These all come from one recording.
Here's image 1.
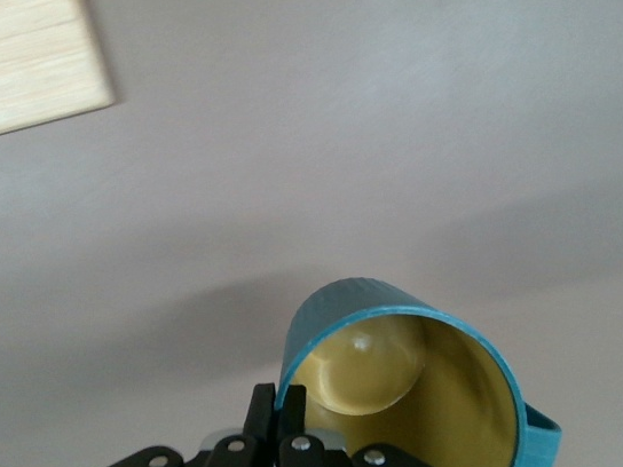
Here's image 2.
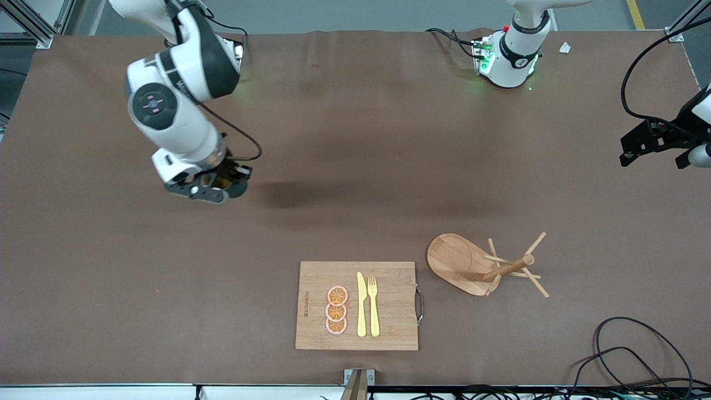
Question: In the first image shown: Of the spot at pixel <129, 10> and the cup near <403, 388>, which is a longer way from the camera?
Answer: spot at pixel <129, 10>

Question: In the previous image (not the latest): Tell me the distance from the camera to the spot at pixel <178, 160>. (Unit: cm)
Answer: 37

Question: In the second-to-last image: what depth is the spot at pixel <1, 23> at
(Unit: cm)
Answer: 34

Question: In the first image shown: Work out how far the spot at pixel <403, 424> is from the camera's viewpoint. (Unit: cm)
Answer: 20

